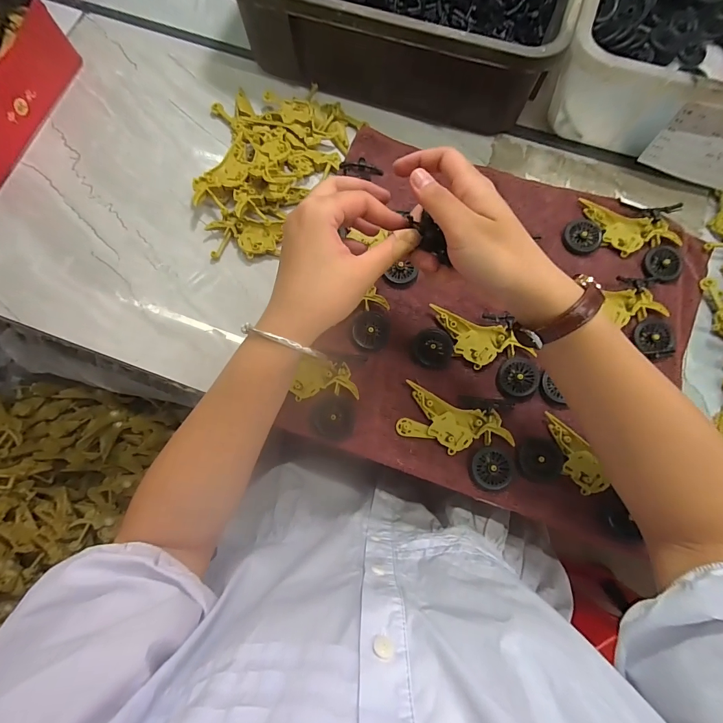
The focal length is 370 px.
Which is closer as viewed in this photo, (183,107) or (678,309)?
(678,309)

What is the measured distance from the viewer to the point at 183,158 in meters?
0.41

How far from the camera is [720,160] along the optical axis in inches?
14.65

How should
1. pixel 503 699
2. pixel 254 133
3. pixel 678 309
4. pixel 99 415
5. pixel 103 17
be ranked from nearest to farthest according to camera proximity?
pixel 503 699, pixel 678 309, pixel 254 133, pixel 103 17, pixel 99 415

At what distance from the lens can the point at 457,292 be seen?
0.37 m

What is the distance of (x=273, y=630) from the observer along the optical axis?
20.3cm

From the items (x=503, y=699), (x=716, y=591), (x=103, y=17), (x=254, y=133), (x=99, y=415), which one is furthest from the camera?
(x=99, y=415)

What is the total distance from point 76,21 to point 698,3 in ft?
2.46

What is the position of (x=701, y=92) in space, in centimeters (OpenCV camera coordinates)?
(30.2, -23.9, 32.6)

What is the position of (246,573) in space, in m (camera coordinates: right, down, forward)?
(-0.087, 0.160, 0.277)

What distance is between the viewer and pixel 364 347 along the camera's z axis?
0.35m

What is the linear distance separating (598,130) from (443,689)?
0.51 m

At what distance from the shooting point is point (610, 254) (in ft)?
1.26

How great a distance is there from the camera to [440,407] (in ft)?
1.11

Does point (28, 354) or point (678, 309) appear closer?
point (678, 309)

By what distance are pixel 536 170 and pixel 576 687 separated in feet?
1.48

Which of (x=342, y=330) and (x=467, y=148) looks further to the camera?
(x=467, y=148)

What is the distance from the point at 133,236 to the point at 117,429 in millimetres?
349

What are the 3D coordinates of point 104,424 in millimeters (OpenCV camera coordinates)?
(-404, 98, 577)

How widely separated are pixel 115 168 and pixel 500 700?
0.56 meters

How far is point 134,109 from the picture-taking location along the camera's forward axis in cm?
42.5

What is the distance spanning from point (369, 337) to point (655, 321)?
0.28 m

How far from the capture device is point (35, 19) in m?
0.38
